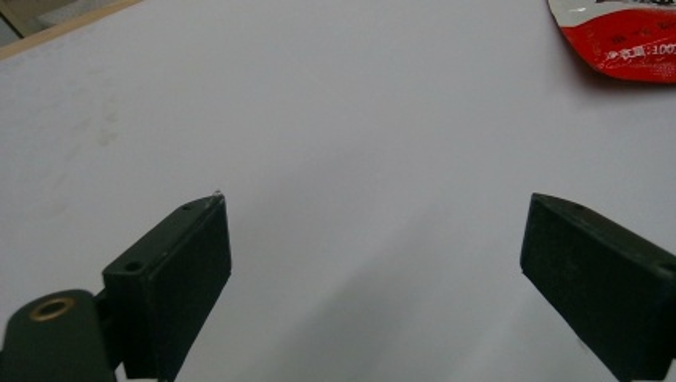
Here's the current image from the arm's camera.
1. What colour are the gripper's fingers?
The gripper's fingers are black.
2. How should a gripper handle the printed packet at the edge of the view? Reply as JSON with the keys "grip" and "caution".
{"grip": "close gently on the packet's edge or across its body", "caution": "avoid squeezing hard, as the packaging could crumple or burst"}
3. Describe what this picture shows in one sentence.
A robot gripper's two dark fingers are open above a mostly bare white surface, with part of a shiny red and white packet at the top right.
4. What distance is the spot at (408,24) from the camera at?
~267mm
5. From where this photo was taken, how far away is the red packet at (619,37)?
~201mm
6. Pick the nearer of the spot at (190,365) and the spot at (163,59).
the spot at (190,365)
